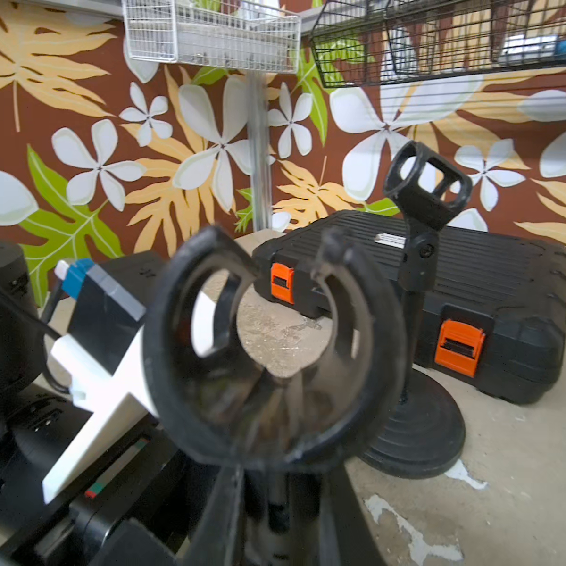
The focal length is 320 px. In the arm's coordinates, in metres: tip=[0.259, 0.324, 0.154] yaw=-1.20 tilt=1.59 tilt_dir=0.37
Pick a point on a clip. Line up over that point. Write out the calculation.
Clip: pixel (265, 444)
Going straight down, the gripper lands at: (275, 464)
Gap right in the image ≈ -0.001 m
Gap up in the image ≈ -0.022 m, ignoring height (the point only appears above the landing spot because of the viewpoint)
Image right, in the arm's axes = (cos(yaw), sin(yaw)) = (cos(-1.20), sin(-1.20)) = (0.362, -0.932)
Image up, in the arm's axes = (-sin(yaw), cos(yaw)) = (0.932, 0.362)
Move = gap right × image right + gap up × image up = -0.001 × (0.362, -0.932) + (-0.022) × (0.932, 0.362) = (-0.021, -0.007) m
Target = tip + move = (0.259, 0.324) + (-0.021, -0.007) = (0.238, 0.317) m
Length of the move = √((-0.021)² + (-0.007)²) = 0.022 m
Lined up already (within 0.02 m)? 0.022 ≥ 0.02, so no
